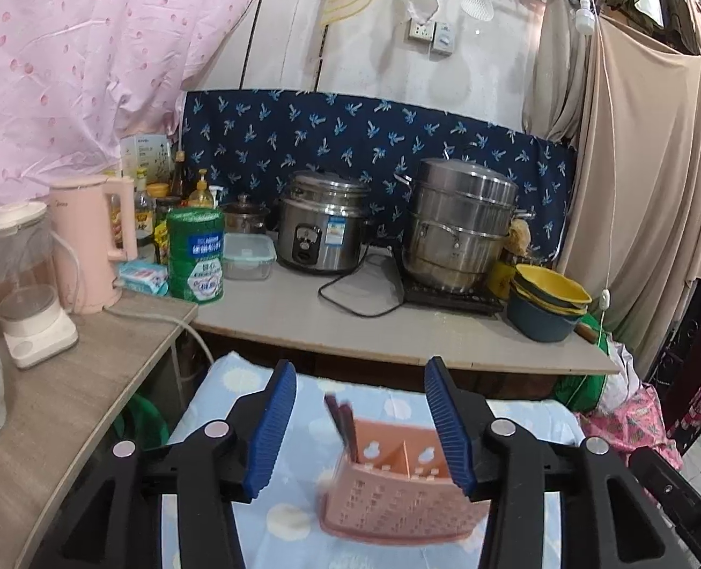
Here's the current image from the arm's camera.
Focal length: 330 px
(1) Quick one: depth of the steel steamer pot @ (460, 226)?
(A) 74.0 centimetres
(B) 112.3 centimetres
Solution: A
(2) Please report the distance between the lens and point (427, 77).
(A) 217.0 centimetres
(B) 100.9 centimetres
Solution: B
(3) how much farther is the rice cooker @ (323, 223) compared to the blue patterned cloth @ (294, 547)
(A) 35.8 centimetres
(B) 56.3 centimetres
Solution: B
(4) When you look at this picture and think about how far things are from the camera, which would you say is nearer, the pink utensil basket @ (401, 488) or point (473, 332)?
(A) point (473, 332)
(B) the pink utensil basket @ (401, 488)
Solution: B
